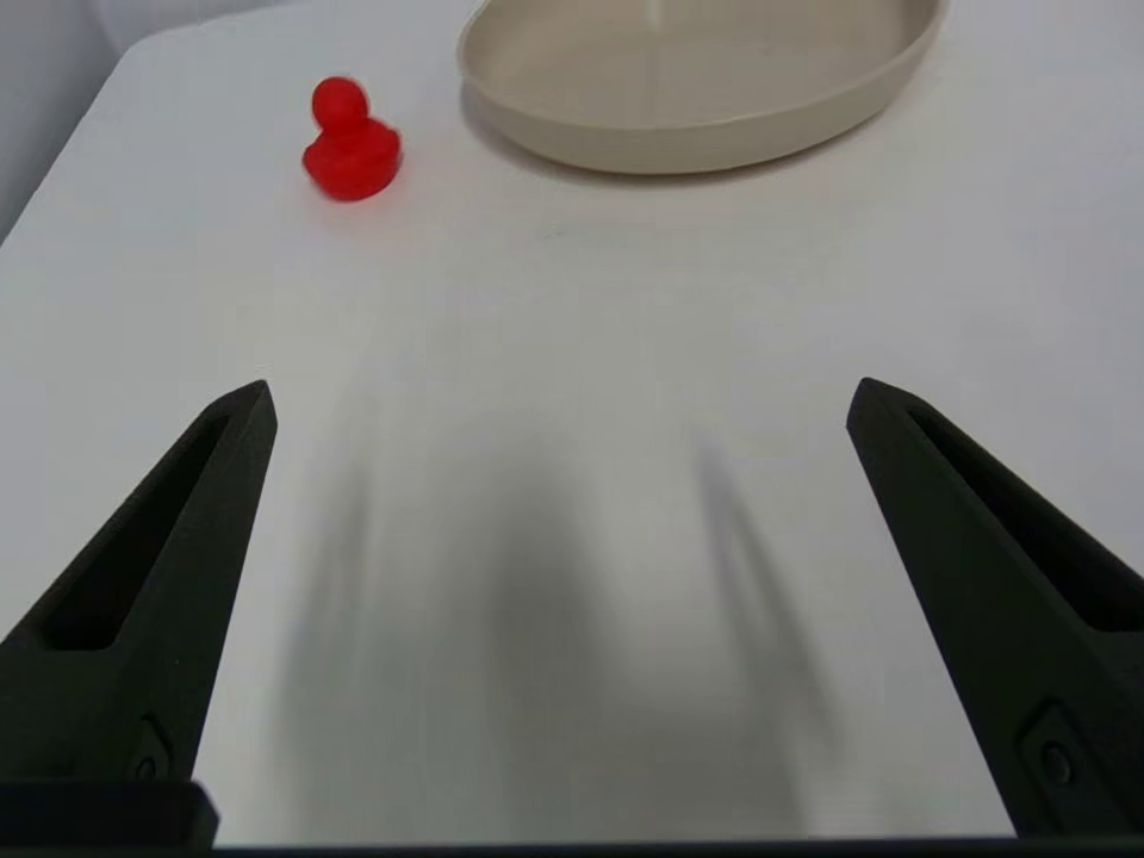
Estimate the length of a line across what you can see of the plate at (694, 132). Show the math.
Physical size ~ 18.2 cm
Edge pixels: (462, 87), (903, 87)
Apparent size = 903 - 462 = 441 px
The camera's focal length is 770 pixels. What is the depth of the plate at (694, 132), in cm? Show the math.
Distance from the camera = focal length * physical size / apparent size = 770 * 18.2 / 441 = 31.8 cm
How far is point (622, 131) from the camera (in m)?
0.298
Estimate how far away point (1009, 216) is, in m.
0.266
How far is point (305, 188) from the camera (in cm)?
37.0
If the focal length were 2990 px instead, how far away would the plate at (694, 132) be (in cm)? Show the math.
Distance from the camera = focal length * physical size / apparent size = 2990 * 18.2 / 441 = 123.4 cm
